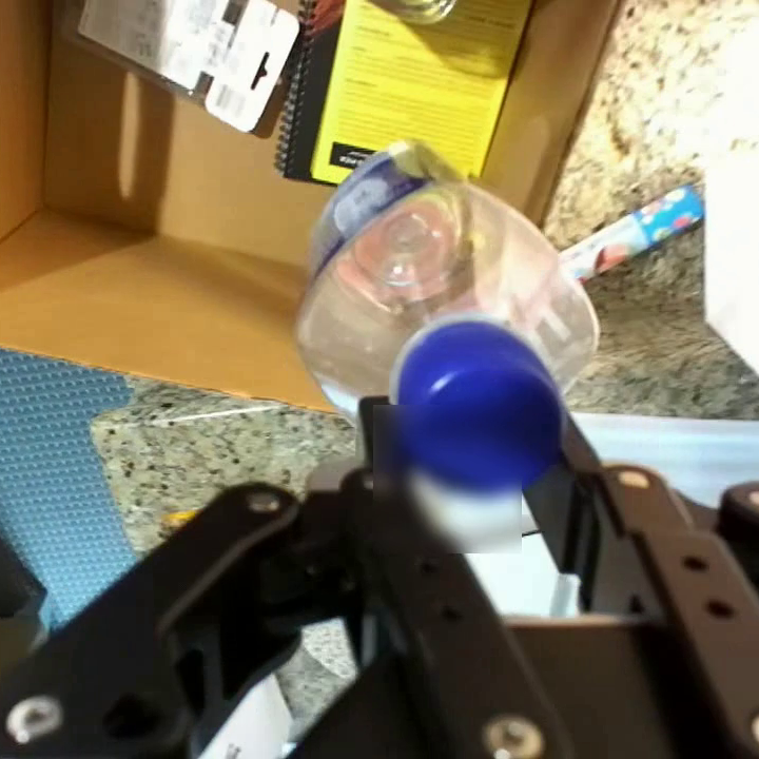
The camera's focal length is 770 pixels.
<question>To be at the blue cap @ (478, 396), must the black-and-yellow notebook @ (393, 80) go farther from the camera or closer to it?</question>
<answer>Closer.</answer>
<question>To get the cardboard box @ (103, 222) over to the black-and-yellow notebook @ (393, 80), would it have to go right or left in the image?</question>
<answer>Right.</answer>
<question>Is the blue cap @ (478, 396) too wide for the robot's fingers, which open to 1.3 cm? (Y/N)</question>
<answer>Y.</answer>
